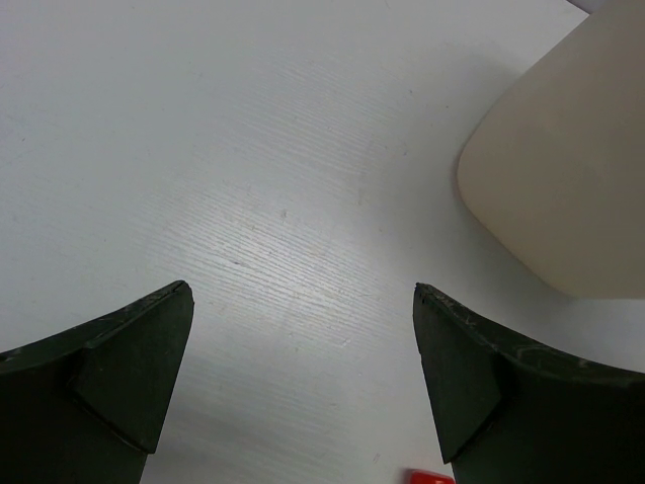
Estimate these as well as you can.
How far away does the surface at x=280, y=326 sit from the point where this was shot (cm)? 28.4 centimetres.
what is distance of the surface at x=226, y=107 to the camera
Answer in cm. 30.6 centimetres.
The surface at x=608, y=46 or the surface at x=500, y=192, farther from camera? The surface at x=500, y=192.
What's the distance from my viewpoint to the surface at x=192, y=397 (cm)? 26.0 centimetres.
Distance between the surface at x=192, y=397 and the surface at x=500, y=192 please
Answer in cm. 26.2 centimetres.
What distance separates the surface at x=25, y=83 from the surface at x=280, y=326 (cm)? 24.7 centimetres.
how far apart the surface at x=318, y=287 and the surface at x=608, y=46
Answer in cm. 21.9 centimetres.
